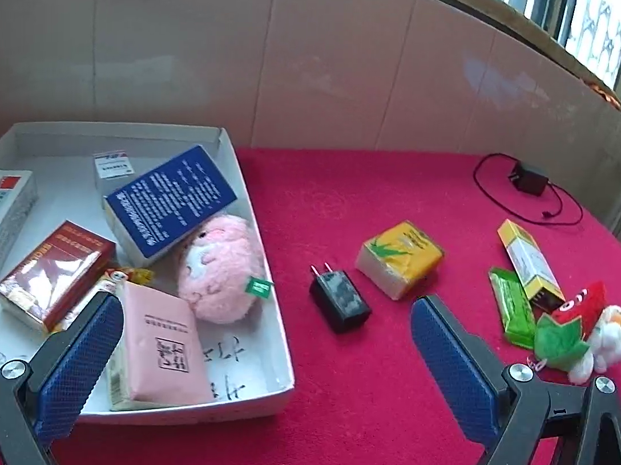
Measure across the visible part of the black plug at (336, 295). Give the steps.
Physical size ≈ 3.1 cm
Edge pixels: (319, 308), (353, 284)
Size in pixels = √((353 − 319)² + (308 − 284)²) = 42 px
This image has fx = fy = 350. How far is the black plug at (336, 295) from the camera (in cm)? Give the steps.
Distance = focal length × physical size ÷ size in pixels = 350 × 3.1 ÷ 42 = 25.8 cm
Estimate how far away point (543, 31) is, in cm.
53.1
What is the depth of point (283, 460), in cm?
15.7
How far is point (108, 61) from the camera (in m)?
0.341
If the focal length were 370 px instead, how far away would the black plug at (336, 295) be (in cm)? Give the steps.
Distance = focal length × physical size ÷ size in pixels = 370 × 3.1 ÷ 42 = 27.3 cm
